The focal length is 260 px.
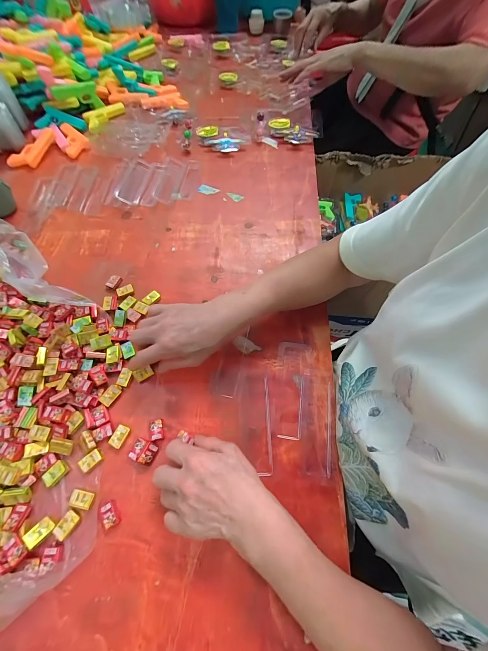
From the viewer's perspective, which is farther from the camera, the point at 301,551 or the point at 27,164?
the point at 27,164

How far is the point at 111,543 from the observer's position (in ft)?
0.959

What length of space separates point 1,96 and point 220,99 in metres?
0.520

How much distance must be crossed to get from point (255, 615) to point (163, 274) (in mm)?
456

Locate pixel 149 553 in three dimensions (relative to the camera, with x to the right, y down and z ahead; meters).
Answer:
(-0.104, 0.251, 0.289)

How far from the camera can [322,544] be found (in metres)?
0.287

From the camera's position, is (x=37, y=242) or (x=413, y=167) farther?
(x=413, y=167)

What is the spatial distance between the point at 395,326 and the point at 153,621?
1.246 ft

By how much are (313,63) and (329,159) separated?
235 millimetres

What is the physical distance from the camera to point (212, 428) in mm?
347

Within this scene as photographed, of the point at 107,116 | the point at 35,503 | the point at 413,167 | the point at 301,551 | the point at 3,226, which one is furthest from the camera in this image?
the point at 413,167

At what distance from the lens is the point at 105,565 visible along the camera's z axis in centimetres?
28.4

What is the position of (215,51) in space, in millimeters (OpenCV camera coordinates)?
(-89, -863, 826)

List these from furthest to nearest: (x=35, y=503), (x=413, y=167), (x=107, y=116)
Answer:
(x=413, y=167), (x=107, y=116), (x=35, y=503)

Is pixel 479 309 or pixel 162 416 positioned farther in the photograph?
pixel 162 416

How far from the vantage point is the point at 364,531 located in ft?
0.984

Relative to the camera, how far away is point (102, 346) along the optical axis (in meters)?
0.377

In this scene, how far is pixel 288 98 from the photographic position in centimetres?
70.4

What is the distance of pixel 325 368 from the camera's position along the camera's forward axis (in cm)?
38.3

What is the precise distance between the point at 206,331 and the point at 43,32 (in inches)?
38.95

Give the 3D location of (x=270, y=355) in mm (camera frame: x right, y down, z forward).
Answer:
(40, 45, 394)

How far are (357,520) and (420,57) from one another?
0.870 m

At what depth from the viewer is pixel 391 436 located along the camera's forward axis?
0.834ft
